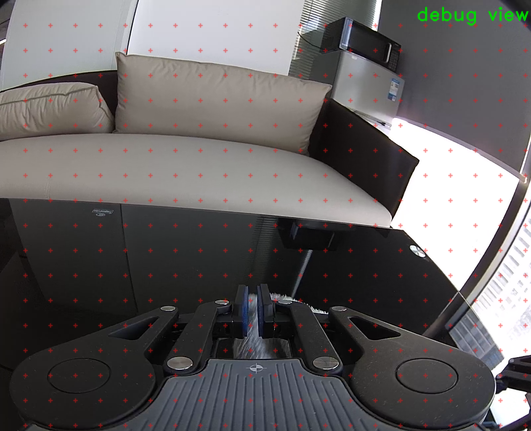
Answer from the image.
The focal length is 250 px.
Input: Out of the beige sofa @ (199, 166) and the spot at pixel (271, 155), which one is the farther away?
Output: the spot at pixel (271, 155)
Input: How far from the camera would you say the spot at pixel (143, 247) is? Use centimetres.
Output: 29.5 centimetres
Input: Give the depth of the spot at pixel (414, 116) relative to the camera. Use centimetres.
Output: 110.5 centimetres
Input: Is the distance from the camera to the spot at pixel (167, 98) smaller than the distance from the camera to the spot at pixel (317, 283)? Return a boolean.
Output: false
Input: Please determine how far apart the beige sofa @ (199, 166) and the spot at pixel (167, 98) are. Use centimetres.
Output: 46.7 centimetres
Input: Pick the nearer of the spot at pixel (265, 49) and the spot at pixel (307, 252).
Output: the spot at pixel (307, 252)
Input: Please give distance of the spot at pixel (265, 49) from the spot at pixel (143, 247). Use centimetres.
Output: 127.8 centimetres
